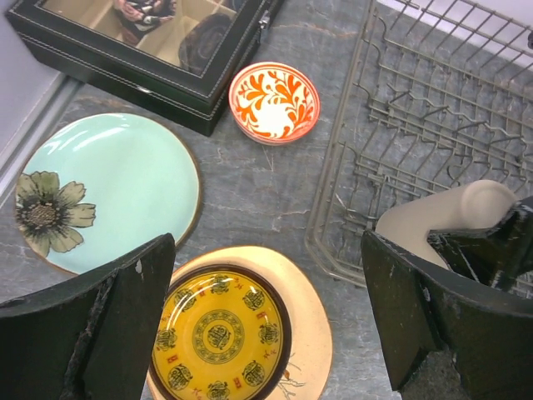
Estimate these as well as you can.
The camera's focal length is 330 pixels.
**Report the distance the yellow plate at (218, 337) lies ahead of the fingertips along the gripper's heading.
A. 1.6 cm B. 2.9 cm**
B

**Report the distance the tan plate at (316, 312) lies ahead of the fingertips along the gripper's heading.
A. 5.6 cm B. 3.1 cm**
A

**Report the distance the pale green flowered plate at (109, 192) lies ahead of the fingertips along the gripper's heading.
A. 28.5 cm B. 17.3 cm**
B

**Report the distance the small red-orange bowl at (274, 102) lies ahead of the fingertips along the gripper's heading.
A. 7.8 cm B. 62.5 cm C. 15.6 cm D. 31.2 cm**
D

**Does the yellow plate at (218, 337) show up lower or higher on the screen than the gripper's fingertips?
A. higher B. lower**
B

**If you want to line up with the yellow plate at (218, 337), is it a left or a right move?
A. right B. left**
B

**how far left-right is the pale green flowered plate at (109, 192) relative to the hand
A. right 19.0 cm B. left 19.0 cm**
B

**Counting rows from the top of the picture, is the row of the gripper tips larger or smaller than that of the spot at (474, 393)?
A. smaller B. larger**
A

